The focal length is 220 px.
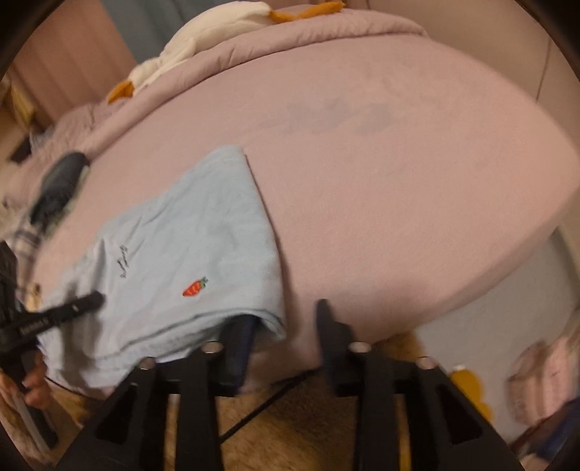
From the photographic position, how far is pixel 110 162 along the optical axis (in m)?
0.42

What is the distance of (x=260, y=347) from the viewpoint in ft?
0.44

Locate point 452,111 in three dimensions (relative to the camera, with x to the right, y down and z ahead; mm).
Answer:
(215, -179, 191)

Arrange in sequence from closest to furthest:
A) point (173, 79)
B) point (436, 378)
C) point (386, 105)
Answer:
point (436, 378) → point (386, 105) → point (173, 79)

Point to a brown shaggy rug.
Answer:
[307,427]

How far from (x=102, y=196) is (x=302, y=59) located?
52.0 centimetres

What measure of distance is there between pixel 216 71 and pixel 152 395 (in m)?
0.69

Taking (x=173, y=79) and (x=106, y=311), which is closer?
(x=106, y=311)

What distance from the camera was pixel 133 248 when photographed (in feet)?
0.64

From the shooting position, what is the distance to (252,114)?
0.28 m

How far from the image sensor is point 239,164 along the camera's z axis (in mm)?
197

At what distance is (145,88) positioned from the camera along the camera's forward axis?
0.47 metres

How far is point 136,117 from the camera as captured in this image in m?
0.47

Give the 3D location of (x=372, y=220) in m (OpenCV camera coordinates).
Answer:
(0.064, -0.021, 0.160)

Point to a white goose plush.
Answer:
(217,33)

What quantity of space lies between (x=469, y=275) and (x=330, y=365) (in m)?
0.13

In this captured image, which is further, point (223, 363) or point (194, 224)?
point (194, 224)

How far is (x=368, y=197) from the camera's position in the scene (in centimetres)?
16.9

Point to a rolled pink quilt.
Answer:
[307,33]

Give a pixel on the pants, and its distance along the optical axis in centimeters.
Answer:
(188,253), 16.5 centimeters

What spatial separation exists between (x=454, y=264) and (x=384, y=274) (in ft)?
0.19
